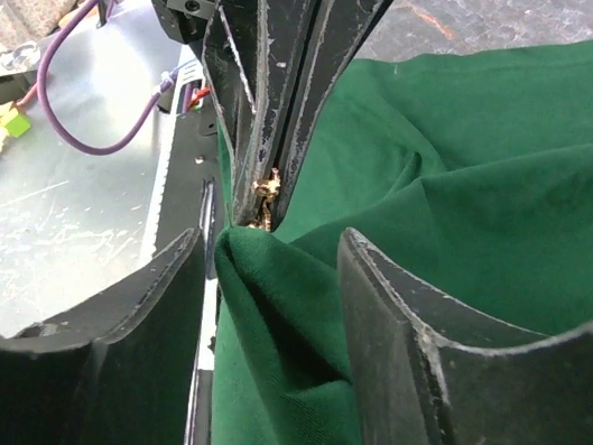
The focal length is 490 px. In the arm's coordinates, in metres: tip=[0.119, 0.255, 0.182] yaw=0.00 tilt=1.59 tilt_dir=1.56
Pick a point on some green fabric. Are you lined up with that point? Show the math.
Green fabric: at (537, 169)
Spot straight below the gripper: (387, 395)
Offset right in the picture ≈ 0.116 m
Offset up in the picture ≈ 0.116 m
Picture right, in the arm's axes = (cos(yaw), sin(yaw)) = (cos(0.00), sin(0.00)) = (1.000, 0.000)
Picture up, in the arm's axes = (-sin(yaw), cos(yaw)) = (0.000, 1.000)
Move = offset right × picture right + offset up × picture up = 0.116 × (1.000, 0.000) + 0.116 × (0.000, 1.000) = (0.116, 0.116) m
New position = tip + move = (0.119, 0.255) + (0.116, 0.116) = (0.235, 0.371) m
Distance to move = √(0.116² + 0.116²) = 0.164 m
Lined up (within 0.02 m)? 0.164 ≥ 0.02, so no
